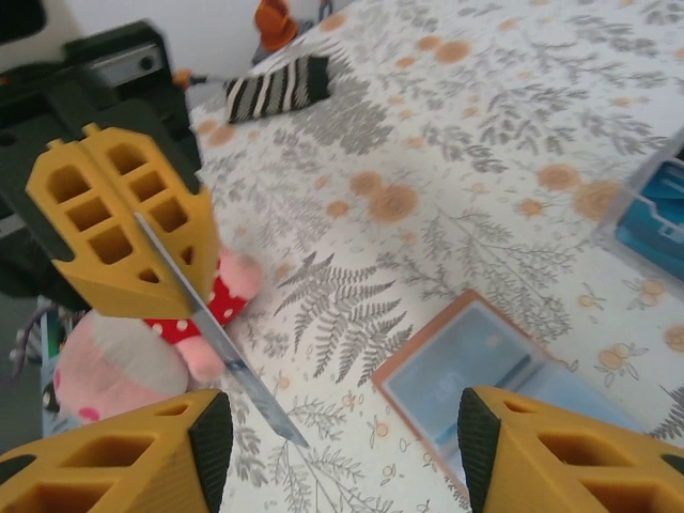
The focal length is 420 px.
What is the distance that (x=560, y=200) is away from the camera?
342mm

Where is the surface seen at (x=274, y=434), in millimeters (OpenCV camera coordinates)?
(-53, 136, 320)

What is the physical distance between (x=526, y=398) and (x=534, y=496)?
2.6cm

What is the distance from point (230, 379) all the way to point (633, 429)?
0.946 ft

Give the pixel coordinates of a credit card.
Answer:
[239,373]

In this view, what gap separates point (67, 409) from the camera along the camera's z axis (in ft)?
1.037

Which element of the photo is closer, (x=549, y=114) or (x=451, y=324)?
(x=451, y=324)

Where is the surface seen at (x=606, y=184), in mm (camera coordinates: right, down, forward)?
(212, -57, 336)

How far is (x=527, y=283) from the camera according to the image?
12.42 inches

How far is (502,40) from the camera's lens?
467 millimetres

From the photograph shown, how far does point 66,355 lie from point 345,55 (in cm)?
47.0

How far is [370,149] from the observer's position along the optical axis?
0.449 m

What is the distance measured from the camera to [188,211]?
14.1 cm

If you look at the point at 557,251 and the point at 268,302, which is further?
the point at 268,302

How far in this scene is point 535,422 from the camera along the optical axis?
7.3 centimetres

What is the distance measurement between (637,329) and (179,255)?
287mm

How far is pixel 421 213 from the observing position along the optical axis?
38.2 cm

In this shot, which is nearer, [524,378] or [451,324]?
[524,378]
